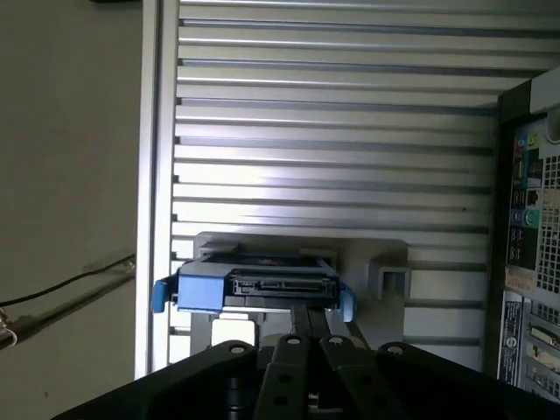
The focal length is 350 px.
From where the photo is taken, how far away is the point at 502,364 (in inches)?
14.05

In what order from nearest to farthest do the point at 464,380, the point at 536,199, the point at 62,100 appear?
the point at 464,380 < the point at 536,199 < the point at 62,100

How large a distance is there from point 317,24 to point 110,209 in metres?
1.080

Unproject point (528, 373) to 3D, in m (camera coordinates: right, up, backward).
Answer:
(0.249, -0.158, -0.343)

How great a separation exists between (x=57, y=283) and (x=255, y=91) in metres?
1.210

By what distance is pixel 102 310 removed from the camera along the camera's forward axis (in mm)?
1205

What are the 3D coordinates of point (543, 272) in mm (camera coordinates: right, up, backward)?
(245, -53, -317)

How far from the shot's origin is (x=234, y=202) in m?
0.364

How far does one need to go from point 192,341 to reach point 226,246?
0.106m

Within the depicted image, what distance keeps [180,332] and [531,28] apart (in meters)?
0.496

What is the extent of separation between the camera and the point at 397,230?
36.6 centimetres

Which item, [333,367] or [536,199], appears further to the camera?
[536,199]

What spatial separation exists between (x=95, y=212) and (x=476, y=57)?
1221 mm

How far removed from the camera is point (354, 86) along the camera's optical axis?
1.168ft

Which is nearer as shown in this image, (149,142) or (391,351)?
(391,351)

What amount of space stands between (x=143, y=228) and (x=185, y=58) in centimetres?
18.6

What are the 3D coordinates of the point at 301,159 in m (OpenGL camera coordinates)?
(0.023, 0.057, -0.359)

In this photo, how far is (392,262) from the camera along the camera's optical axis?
1.205 feet

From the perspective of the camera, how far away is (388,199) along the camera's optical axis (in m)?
0.363

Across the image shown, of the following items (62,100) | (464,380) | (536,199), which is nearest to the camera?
(464,380)

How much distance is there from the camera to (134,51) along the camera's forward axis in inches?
47.06

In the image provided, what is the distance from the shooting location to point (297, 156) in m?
0.359

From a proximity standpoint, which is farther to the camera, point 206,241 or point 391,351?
point 206,241
